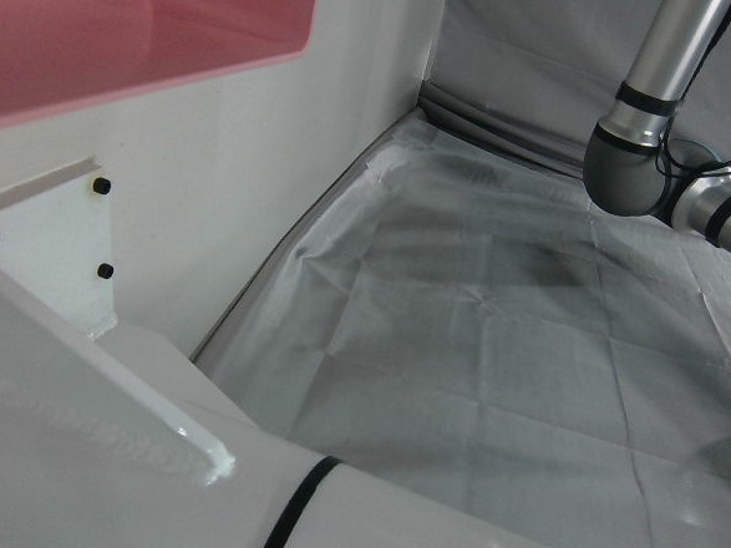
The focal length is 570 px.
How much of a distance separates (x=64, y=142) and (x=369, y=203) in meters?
0.653

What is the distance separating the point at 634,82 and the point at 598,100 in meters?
0.510

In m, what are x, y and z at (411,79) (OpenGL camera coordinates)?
(0.097, 0.409, -1.211)

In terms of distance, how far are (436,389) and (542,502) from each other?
0.535 feet

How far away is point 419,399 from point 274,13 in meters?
0.444

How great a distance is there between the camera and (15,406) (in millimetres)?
210

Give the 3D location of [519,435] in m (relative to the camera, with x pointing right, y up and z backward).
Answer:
(0.172, -0.180, -0.642)

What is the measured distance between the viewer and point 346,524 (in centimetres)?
21.3

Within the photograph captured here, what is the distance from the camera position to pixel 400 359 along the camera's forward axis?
694mm

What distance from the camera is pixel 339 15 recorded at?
67.2 centimetres

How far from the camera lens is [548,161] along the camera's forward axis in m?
1.314

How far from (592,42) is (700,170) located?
487 mm

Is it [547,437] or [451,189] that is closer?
[547,437]

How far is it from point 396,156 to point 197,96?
68.4cm

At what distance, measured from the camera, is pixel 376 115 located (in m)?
1.019

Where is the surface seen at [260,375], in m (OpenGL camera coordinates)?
(-0.114, -0.111, -0.626)

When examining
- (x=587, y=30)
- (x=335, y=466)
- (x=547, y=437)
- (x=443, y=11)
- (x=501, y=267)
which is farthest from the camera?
(x=443, y=11)

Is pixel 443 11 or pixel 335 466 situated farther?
pixel 443 11

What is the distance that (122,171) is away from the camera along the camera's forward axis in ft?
1.272

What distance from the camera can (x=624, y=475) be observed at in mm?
631

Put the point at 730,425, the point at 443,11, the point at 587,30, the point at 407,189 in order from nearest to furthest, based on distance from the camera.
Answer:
the point at 730,425
the point at 407,189
the point at 587,30
the point at 443,11

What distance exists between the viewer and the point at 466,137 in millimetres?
1346

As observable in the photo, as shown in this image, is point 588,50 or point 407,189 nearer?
point 407,189
